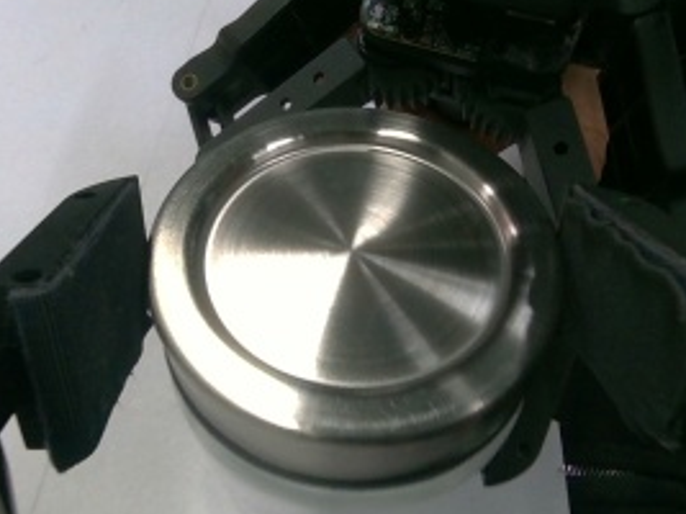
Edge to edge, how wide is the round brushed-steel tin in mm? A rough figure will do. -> 70 millimeters
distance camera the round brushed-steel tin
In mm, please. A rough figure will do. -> 99 millimeters
